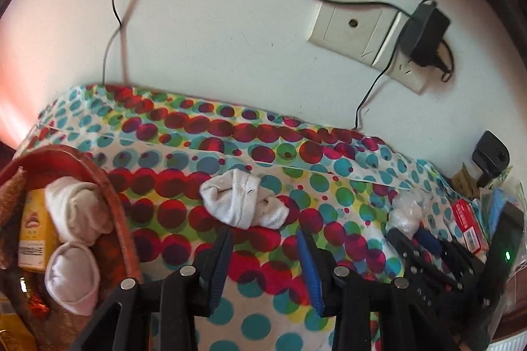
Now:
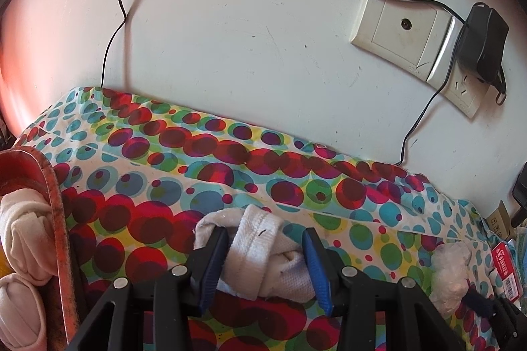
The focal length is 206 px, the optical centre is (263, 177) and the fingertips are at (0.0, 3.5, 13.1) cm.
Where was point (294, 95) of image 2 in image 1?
[264, 81]
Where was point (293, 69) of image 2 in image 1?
[262, 62]
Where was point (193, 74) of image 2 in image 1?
[184, 69]
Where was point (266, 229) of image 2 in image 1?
[252, 189]
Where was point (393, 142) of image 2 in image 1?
[347, 112]
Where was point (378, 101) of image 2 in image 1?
[331, 82]
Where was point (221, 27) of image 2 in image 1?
[205, 32]
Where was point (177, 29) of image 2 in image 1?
[167, 34]
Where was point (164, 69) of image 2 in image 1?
[159, 66]
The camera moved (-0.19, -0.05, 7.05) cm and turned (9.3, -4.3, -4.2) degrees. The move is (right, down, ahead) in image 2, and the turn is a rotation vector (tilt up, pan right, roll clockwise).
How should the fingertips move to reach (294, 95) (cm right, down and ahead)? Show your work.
Same point in image 1: (264, 81)
Lens distortion: too large to triangulate
Estimated depth ≈ 19.4 cm
Right of the camera ≈ 3.1 cm
Down from the camera ≈ -8.3 cm
Offset = (right, down, depth) - fingertips = (3.1, -8.3, 19.4) - (0.0, 3.5, 13.1) = (3.1, -11.8, 6.3) cm
Between the fingers? no
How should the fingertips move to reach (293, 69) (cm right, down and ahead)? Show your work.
Same point in image 1: (262, 62)
Lens distortion: too large to triangulate
Estimated depth ≈ 17.5 cm
Right of the camera ≈ 2.8 cm
Down from the camera ≈ -10.2 cm
Offset = (right, down, depth) - fingertips = (2.8, -10.2, 17.5) - (0.0, 3.5, 13.1) = (2.8, -13.7, 4.4) cm
Between the fingers? no
